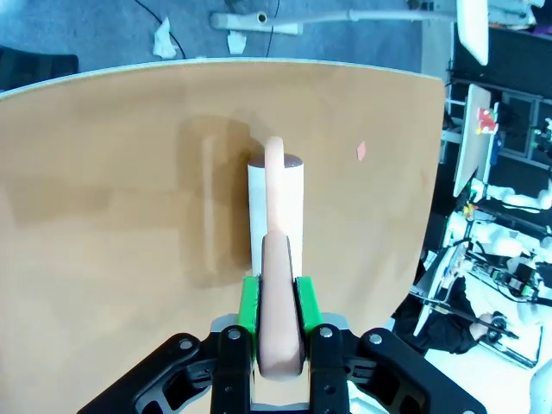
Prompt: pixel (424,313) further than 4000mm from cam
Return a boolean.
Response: False

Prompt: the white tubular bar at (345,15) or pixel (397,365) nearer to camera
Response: Pixel (397,365).

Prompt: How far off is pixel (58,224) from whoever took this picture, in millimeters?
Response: 143mm.

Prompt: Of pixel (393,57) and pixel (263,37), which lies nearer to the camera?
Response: Pixel (263,37).

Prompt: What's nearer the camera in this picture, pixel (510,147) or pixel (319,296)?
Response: Pixel (319,296).

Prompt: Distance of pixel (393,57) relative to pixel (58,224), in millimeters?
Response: 2567mm.

